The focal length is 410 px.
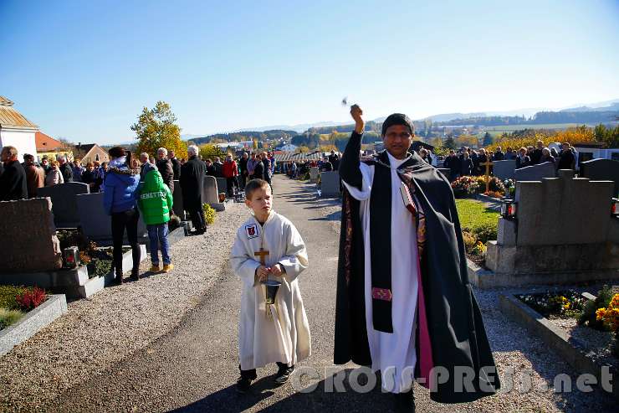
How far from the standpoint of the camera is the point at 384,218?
131 inches

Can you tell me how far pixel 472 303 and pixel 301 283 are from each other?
3.65m

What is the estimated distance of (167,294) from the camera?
6.36m

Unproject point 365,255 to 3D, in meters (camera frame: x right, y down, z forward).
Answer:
(0.46, 0.41, 3.40)

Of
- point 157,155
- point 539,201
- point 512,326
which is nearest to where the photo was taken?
point 512,326

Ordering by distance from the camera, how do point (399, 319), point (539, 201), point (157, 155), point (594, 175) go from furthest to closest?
1. point (594, 175)
2. point (157, 155)
3. point (539, 201)
4. point (399, 319)

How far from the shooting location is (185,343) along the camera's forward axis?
4.71m

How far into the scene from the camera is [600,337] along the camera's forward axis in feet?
13.3

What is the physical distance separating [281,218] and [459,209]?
10128 mm

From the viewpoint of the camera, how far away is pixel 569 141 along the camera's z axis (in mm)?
38219

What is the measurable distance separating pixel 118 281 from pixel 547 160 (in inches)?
541

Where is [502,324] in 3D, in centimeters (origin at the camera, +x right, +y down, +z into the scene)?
(227, 139, 488)

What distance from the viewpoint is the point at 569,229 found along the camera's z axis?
592 centimetres

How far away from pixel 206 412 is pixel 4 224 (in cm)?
463

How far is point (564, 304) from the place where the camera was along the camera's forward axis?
4.85 metres

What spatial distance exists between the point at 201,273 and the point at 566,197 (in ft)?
19.5

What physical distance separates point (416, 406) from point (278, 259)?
5.47 feet

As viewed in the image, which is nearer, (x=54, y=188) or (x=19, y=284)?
(x=19, y=284)

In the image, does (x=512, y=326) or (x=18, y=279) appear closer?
(x=512, y=326)

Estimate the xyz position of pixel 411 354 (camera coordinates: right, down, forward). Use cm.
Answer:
(81, 118, 330)

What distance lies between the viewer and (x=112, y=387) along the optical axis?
12.7ft

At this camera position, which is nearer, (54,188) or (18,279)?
(18,279)

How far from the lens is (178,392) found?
372cm
